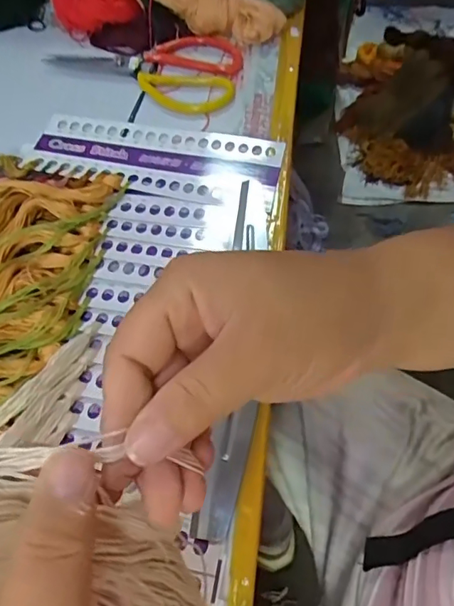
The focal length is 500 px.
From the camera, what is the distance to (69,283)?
1.356ft

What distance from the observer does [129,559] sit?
0.176m

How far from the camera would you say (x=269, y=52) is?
54.2 centimetres

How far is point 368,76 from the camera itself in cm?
132.2

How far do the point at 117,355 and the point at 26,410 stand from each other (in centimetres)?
21.3

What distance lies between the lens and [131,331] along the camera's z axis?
183 millimetres

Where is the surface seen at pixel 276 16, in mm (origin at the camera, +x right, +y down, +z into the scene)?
(54, -315, 542)

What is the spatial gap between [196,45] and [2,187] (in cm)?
26.4

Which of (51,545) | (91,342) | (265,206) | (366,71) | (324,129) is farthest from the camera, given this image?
(366,71)

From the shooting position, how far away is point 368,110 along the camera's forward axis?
1263 mm

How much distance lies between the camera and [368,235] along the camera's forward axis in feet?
3.714

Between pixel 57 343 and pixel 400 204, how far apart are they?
0.987m

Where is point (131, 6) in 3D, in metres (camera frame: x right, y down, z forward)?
(-0.104, -0.323, 0.539)

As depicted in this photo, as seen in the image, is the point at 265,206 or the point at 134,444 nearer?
the point at 134,444

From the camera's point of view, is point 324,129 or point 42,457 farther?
point 324,129

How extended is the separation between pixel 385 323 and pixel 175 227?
0.277 meters

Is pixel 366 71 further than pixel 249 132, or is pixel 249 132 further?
pixel 366 71

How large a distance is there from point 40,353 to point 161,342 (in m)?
0.231

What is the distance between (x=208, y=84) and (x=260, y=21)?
9.0 cm

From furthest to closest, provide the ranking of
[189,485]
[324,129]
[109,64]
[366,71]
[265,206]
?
[366,71]
[324,129]
[109,64]
[265,206]
[189,485]

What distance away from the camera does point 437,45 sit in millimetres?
1229

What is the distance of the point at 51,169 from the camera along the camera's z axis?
0.471m

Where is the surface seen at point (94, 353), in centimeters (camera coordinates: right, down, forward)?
(-10.3, 3.9, 39.1)
